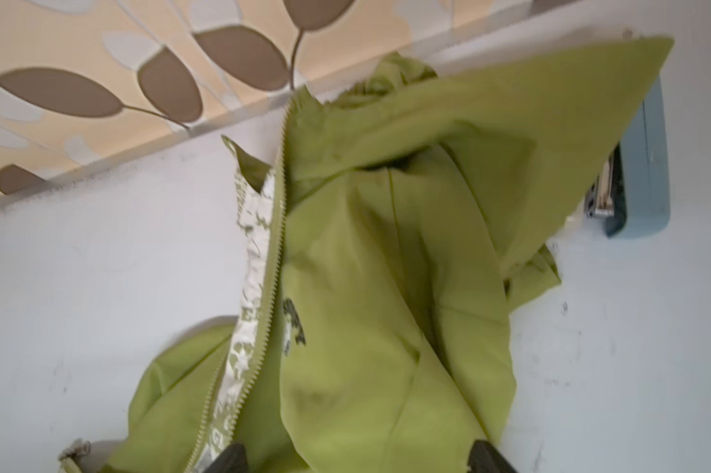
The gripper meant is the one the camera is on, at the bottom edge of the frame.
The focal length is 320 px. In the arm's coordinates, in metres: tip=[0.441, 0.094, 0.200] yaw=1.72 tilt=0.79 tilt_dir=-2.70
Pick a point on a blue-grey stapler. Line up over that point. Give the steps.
Blue-grey stapler: pixel (637, 174)
Spot straight below the gripper: (396, 423)
Error right in the picture ≈ 0.166 m
Error up in the picture ≈ 0.149 m
Picture right, in the arm's axes = (cos(yaw), sin(yaw)) = (cos(1.72), sin(1.72)) = (-0.149, 0.989)
Picture up, in the arm's axes = (-sin(yaw), cos(yaw)) = (-0.989, -0.149)
Move = error right · picture right + error up · picture up = 0.166 · (-0.149, 0.989) + 0.149 · (-0.989, -0.149) = (-0.172, 0.142) m
Target = tip + move = (0.441, 0.094) + (-0.172, 0.142) = (0.269, 0.236) m
Length of the move = √((-0.172)² + 0.142²) = 0.223 m
Already lined up (within 0.02 m)? 0.223 ≥ 0.02, so no
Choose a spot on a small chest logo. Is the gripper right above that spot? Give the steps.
Small chest logo: pixel (292, 321)
Spot straight below the gripper: (396, 423)
Error right in the picture ≈ -0.076 m
Error up in the picture ≈ 0.059 m
Picture right, in the arm's axes = (cos(yaw), sin(yaw)) = (cos(1.72), sin(1.72)) = (-0.149, 0.989)
Picture up, in the arm's axes = (-sin(yaw), cos(yaw)) = (-0.989, -0.149)
Move = error right · picture right + error up · picture up = -0.076 · (-0.149, 0.989) + 0.059 · (-0.989, -0.149) = (-0.047, -0.084) m
Target = tip + move = (0.441, 0.094) + (-0.047, -0.084) = (0.394, 0.010) m
Length of the move = √((-0.047)² + (-0.084)²) = 0.096 m
Lined up (within 0.02 m)? 0.096 ≥ 0.02, so no
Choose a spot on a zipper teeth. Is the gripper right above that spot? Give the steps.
Zipper teeth: pixel (278, 279)
Spot straight below the gripper: (396, 423)
Error right in the picture ≈ -0.100 m
Error up in the picture ≈ 0.095 m
Picture right, in the arm's axes = (cos(yaw), sin(yaw)) = (cos(1.72), sin(1.72)) = (-0.149, 0.989)
Picture up, in the arm's axes = (-sin(yaw), cos(yaw)) = (-0.989, -0.149)
Move = error right · picture right + error up · picture up = -0.100 · (-0.149, 0.989) + 0.095 · (-0.989, -0.149) = (-0.079, -0.113) m
Target = tip + move = (0.441, 0.094) + (-0.079, -0.113) = (0.362, -0.019) m
Length of the move = √((-0.079)² + (-0.113)²) = 0.138 m
Lined up (within 0.02 m)? 0.138 ≥ 0.02, so no
